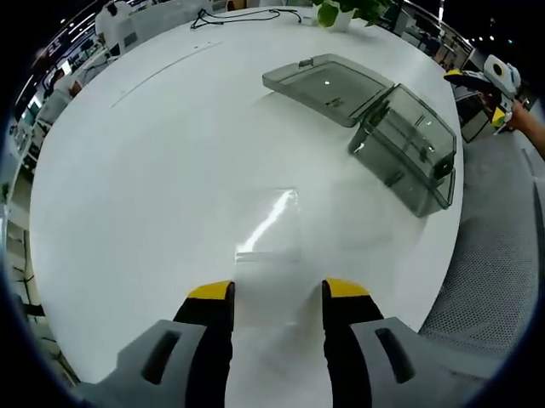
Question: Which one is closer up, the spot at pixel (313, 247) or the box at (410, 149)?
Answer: the spot at pixel (313, 247)

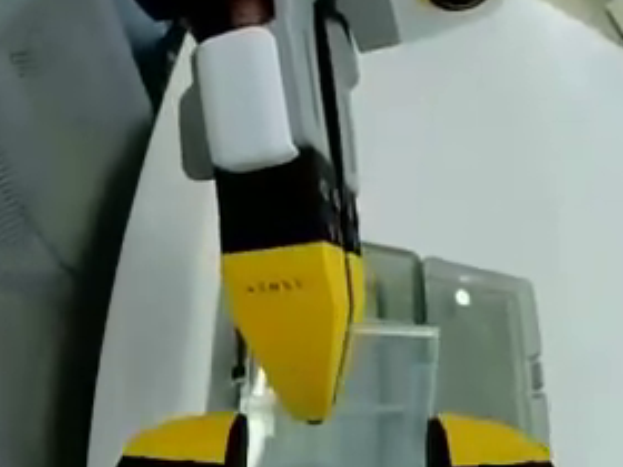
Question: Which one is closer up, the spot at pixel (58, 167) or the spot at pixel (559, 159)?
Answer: the spot at pixel (58, 167)

